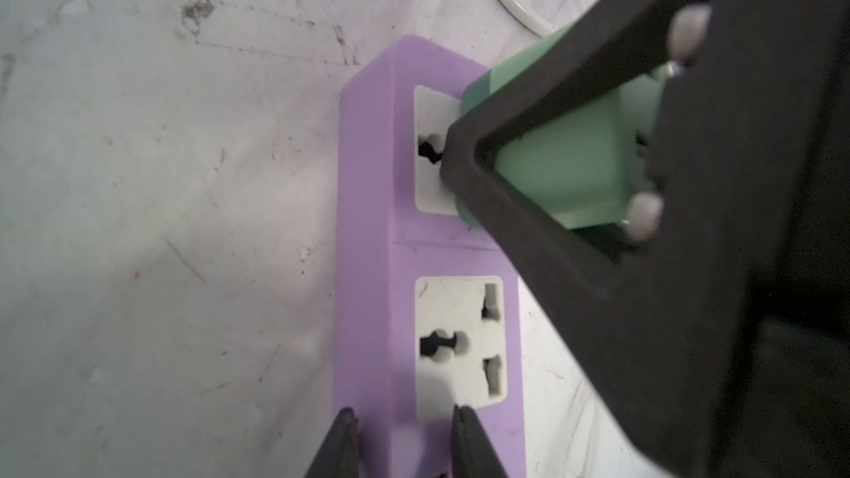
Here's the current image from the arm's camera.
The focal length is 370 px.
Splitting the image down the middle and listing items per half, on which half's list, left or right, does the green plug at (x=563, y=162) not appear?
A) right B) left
B

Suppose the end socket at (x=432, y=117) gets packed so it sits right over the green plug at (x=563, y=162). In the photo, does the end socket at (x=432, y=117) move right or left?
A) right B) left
A

